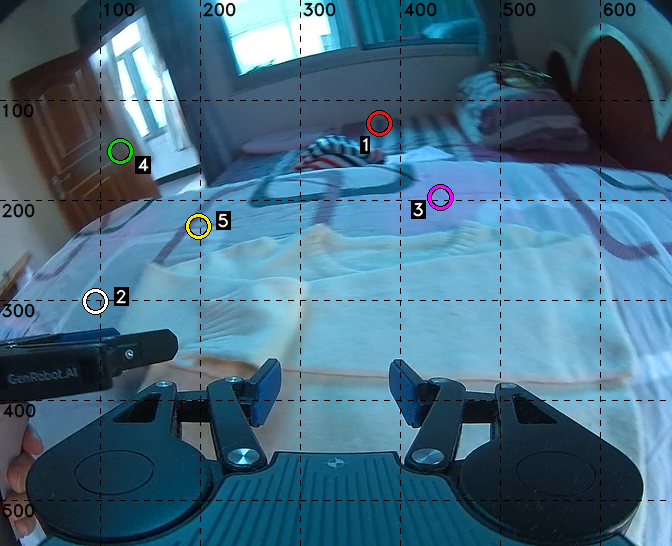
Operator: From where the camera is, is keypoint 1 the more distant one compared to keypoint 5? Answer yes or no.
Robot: Yes
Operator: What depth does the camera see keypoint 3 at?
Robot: 0.354 meters
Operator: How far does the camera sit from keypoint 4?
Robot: 1.988 meters
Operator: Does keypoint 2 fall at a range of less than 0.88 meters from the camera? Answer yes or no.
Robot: Yes
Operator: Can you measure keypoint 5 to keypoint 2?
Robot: 0.197 meters
